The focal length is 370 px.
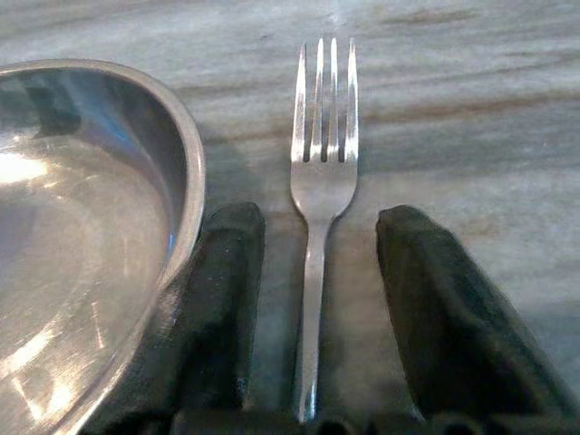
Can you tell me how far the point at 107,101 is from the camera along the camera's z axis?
0.122 m

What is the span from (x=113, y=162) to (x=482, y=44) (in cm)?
15.5

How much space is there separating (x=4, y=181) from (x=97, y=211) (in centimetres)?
4.2

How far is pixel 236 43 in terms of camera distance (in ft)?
0.567

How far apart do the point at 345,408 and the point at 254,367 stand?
0.023m

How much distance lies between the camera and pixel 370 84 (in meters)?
0.142

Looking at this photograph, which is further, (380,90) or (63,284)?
(380,90)

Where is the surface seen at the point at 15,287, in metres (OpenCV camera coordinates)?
(-0.084, 0.023, 0.112)

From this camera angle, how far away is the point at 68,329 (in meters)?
0.103

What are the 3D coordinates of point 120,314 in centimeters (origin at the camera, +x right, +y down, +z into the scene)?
(-4.8, 2.9, 10.2)

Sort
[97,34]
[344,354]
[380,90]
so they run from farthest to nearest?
[97,34] > [380,90] > [344,354]

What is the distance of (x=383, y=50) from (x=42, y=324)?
0.159m

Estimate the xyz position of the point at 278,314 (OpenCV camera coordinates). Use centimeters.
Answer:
(-0.3, 2.5, 9.1)

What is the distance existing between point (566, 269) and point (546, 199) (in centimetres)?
2.3

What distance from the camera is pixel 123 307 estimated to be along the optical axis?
0.103 meters

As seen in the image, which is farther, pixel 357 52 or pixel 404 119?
pixel 357 52

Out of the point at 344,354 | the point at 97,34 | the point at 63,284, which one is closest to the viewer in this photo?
the point at 344,354

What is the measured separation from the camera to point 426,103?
0.438 ft

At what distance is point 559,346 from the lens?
0.080 m

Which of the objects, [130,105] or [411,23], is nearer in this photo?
[130,105]

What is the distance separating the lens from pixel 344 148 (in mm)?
123

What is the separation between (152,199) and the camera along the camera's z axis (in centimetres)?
12.2

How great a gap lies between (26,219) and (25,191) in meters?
0.014
